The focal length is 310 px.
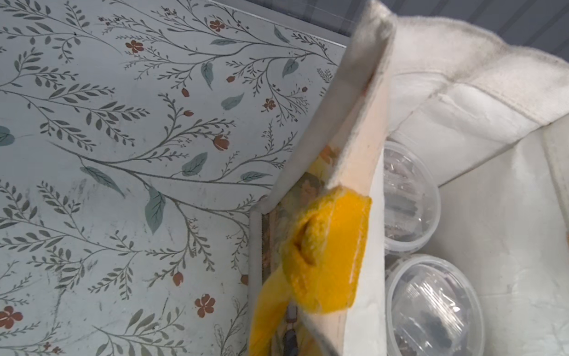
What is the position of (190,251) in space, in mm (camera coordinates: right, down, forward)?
(-82, 63, 293)

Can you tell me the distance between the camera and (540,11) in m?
0.41

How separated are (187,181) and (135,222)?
0.06 m

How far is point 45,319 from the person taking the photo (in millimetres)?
253

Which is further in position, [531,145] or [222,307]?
[222,307]

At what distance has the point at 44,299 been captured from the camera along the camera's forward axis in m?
0.26

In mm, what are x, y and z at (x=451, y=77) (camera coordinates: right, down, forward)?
(77, -44, 135)

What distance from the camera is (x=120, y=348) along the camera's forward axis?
0.833ft

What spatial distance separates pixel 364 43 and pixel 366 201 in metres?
0.05

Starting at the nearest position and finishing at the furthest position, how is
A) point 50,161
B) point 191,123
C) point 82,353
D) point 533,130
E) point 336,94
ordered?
1. point 336,94
2. point 533,130
3. point 82,353
4. point 50,161
5. point 191,123

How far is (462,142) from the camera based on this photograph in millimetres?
181

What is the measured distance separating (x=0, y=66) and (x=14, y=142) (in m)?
0.07

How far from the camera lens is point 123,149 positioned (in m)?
0.32

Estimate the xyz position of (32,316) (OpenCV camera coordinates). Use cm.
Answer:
(-18.0, 9.5, 25.3)

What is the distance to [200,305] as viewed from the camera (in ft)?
0.91

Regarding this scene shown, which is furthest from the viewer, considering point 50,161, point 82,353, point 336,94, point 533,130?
point 50,161

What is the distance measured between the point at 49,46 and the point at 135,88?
0.08 m

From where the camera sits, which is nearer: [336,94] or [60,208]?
[336,94]

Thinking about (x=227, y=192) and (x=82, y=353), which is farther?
(x=227, y=192)

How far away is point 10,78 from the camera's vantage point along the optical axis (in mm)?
320

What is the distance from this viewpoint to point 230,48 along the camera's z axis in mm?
394

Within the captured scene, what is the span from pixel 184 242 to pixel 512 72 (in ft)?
0.89
